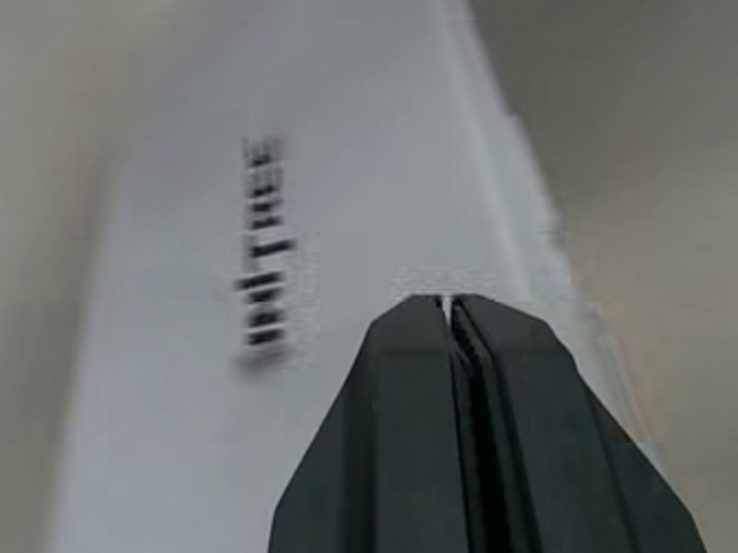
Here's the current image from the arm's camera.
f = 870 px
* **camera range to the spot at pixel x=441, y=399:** 2.8 inches
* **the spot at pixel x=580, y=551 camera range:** 2.4 inches
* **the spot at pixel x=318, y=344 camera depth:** 4.8 inches
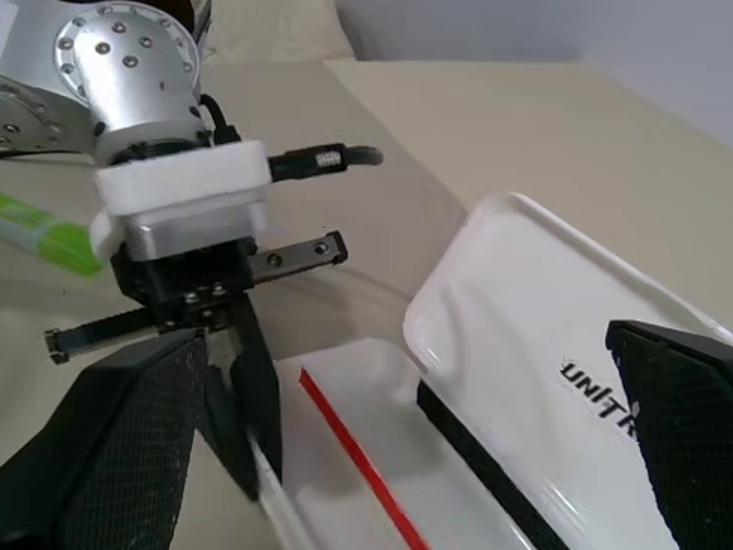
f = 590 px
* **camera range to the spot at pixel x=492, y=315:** 10.0 inches
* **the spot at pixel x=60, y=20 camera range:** 9.4 inches
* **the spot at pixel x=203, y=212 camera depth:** 7.0 inches
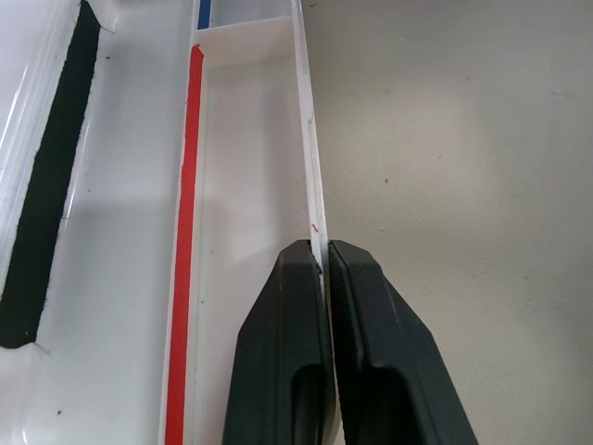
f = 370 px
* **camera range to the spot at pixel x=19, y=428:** 3.9 inches
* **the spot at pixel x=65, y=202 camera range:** 4.9 inches
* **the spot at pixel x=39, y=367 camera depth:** 4.1 inches
